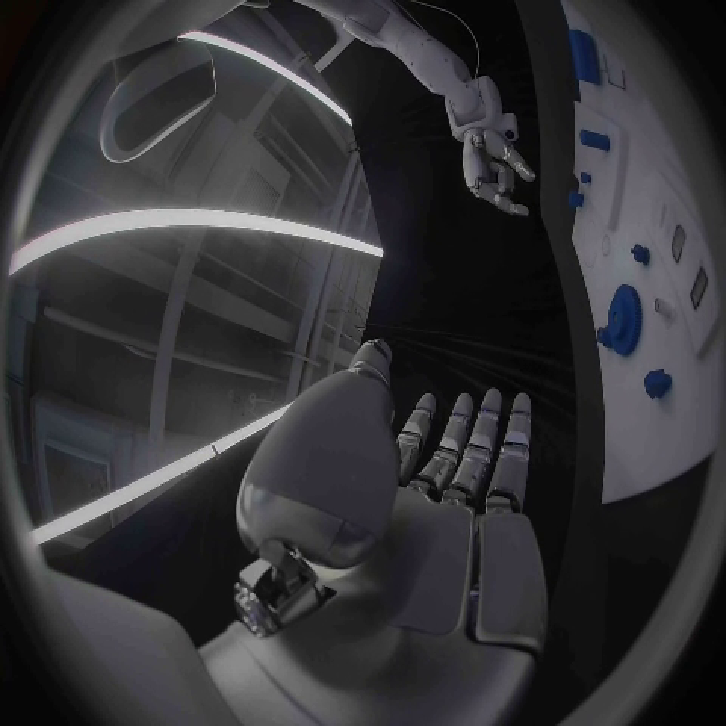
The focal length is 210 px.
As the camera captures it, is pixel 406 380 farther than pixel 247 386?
No

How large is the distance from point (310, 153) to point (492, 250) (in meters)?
2.631

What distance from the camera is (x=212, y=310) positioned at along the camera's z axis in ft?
5.416

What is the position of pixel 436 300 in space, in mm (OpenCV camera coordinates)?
(480, -354, 1355)

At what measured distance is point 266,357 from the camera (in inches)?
97.04

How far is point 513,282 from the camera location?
1.040 m

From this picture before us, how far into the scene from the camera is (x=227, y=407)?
2118mm

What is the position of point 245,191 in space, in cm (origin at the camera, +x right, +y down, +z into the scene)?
(-124.7, -143.7, 165.2)

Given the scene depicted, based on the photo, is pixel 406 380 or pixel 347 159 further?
pixel 347 159

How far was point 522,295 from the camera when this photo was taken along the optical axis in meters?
0.990

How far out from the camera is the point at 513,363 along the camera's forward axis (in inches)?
35.96

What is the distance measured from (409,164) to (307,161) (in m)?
1.981

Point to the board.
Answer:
(682, 409)

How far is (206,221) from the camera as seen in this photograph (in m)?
0.969

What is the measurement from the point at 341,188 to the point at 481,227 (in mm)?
2601

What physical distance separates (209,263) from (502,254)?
97.38 inches

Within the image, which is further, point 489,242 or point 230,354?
point 230,354

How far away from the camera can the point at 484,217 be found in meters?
0.998
